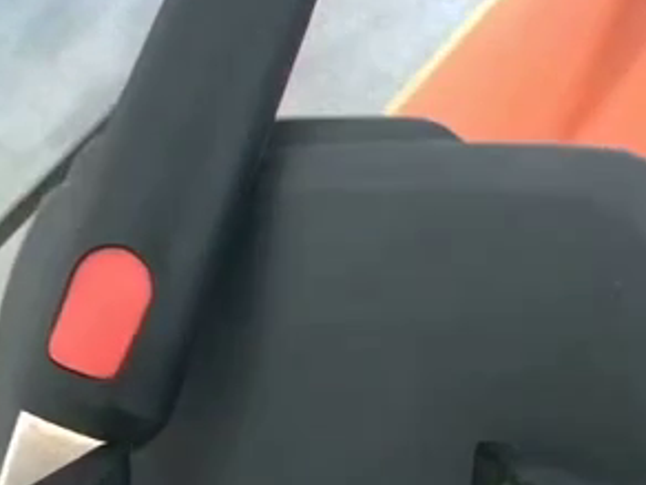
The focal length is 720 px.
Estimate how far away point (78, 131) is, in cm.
187.5
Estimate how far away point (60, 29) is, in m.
2.161
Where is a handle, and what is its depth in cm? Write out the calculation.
Pixel: (158, 184)
Edges: (96, 150), (244, 203)
Span in the image = sqrt((244 - 96)^2 + (203 - 150)^2) = 157 px
Real span: about 2.4 cm
Depth = focal length * real span / span in the image = 720 * 2.4 / 157 = 11.0 cm
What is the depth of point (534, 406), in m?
0.113
